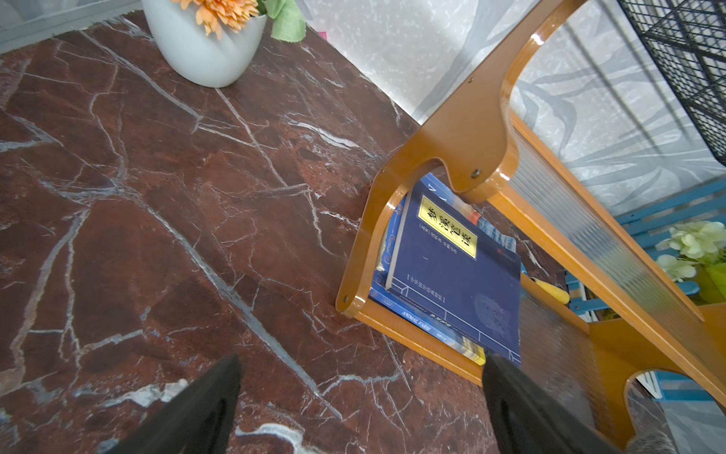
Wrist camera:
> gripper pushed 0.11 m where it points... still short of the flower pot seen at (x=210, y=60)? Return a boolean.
true
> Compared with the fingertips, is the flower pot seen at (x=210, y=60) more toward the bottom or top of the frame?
top
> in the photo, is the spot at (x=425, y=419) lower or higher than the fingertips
lower
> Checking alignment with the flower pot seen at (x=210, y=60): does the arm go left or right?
left
